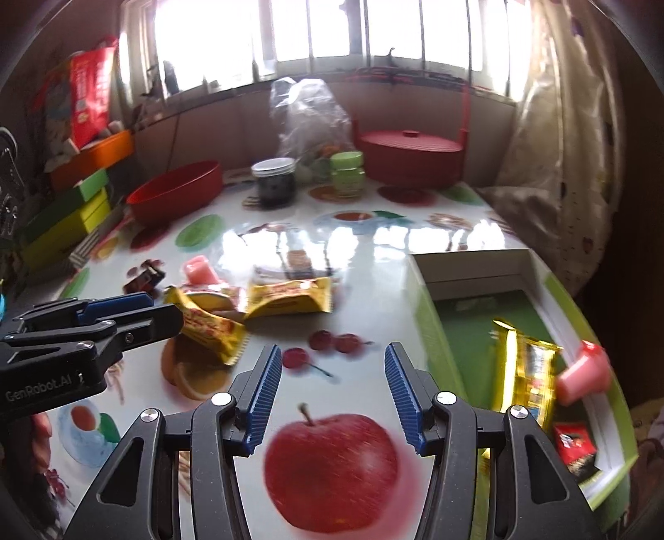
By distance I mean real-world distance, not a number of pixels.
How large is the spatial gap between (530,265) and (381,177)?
30.6cm

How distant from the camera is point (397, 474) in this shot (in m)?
0.118

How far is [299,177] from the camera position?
431 mm

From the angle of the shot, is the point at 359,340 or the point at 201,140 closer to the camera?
the point at 359,340

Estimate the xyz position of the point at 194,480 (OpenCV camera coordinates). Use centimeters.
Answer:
(-3.2, 4.7, 4.1)

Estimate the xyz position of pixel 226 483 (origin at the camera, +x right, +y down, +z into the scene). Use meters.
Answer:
(-0.025, 0.047, 0.043)

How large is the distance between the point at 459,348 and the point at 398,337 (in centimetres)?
5.0

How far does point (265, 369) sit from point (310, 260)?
0.603ft

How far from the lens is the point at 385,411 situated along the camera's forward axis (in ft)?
0.493

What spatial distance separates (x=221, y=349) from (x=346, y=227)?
0.692ft

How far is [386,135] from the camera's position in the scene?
0.441 m

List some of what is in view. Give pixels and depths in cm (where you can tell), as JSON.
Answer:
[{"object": "printed apple", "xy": [332, 470], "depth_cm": 12.4}, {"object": "small red packet", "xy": [574, 449]}, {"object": "pink cup", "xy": [583, 374]}]

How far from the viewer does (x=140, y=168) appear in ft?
1.761

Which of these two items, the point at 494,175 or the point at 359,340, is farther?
the point at 494,175

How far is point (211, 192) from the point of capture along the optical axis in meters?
0.426

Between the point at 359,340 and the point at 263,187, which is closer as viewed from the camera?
the point at 359,340

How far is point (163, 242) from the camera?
0.335 metres

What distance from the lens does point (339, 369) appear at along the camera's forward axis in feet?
0.581
